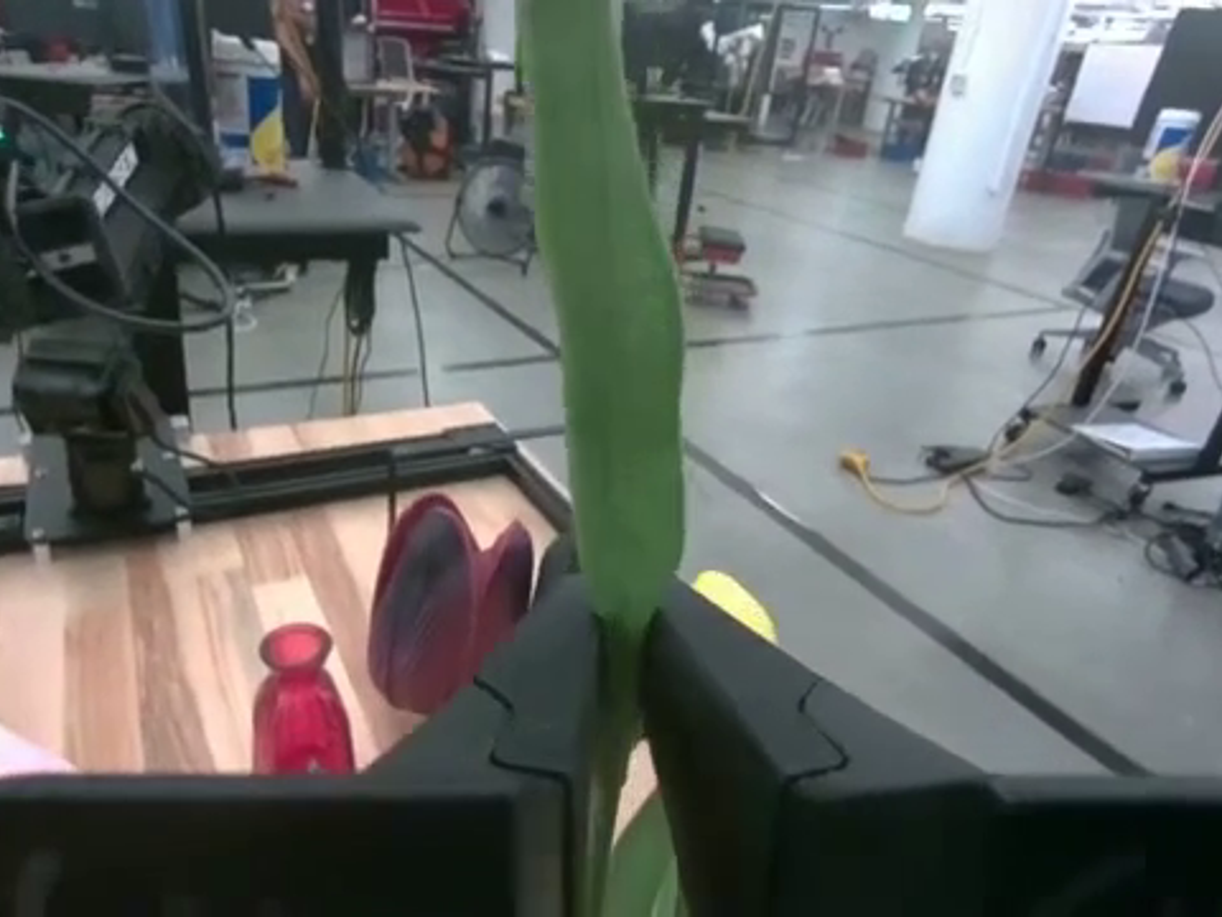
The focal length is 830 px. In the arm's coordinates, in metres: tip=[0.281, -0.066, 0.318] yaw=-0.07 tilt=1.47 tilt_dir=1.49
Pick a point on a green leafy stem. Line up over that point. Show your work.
Green leafy stem: at (607, 592)
Where the gripper would land: (616, 603)
Gap right in the picture ≈ -0.003 m
Gap up in the picture ≈ -0.009 m
Picture right, in the arm's axes = (cos(yaw), sin(yaw)) = (cos(-0.07), sin(-0.07)) = (0.998, -0.070)
Picture up, in the arm's axes = (-sin(yaw), cos(yaw)) = (0.070, 0.998)
Move = gap right × picture right + gap up × picture up = -0.003 × (0.998, -0.070) + (-0.009) × (0.070, 0.998) = (-0.004, -0.009) m
New position = tip + move = (0.281, -0.066) + (-0.004, -0.009) = (0.277, -0.075) m
Length of the move = √((-0.004)² + (-0.009)²) = 0.010 m
Lined up before moving (within 0.02 m)? 0.010 < 0.02, so yes
